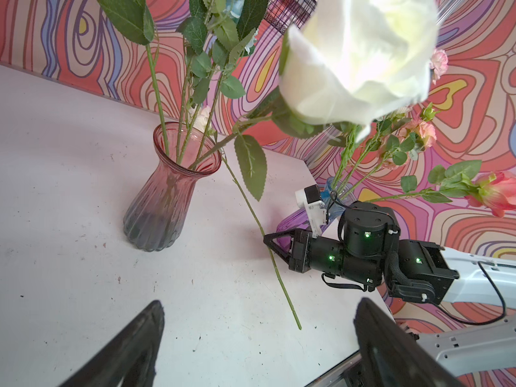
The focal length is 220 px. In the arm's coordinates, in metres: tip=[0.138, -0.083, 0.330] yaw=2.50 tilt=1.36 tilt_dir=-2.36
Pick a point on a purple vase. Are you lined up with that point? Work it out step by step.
Purple vase: at (153, 221)
Where the gripper would land, going straight down: below the image
Gap right in the image ≈ -0.043 m
Gap up in the image ≈ 0.200 m
Image right, in the arm's axes = (cos(yaw), sin(yaw)) = (cos(2.50), sin(2.50)) = (-0.801, 0.598)
Image up, in the arm's axes = (-sin(yaw), cos(yaw)) = (-0.598, -0.801)
Move = gap right × image right + gap up × image up = -0.043 × (-0.801, 0.598) + 0.200 × (-0.598, -0.801) = (-0.085, -0.186) m
New position = tip + move = (0.138, -0.083) + (-0.085, -0.186) = (0.053, -0.269) m
Length of the move = √((-0.085)² + (-0.186)²) = 0.205 m
Lined up (within 0.02 m)? 0.205 ≥ 0.02, so no
